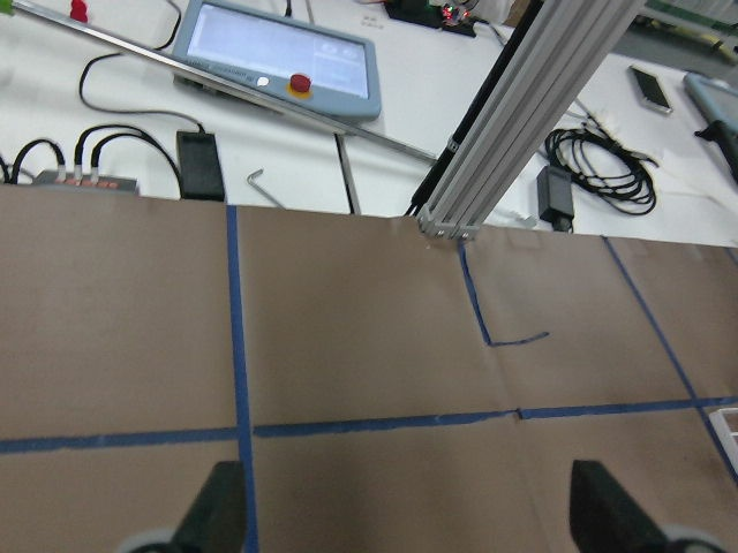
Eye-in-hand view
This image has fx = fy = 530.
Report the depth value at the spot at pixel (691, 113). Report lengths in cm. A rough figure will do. 124 cm.
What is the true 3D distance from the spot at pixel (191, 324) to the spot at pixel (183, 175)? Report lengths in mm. 218 mm.
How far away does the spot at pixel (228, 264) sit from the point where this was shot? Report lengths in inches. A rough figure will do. 19 in.
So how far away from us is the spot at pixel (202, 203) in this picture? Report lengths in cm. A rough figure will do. 52 cm.
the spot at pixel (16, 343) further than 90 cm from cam No.
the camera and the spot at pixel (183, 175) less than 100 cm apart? Yes.
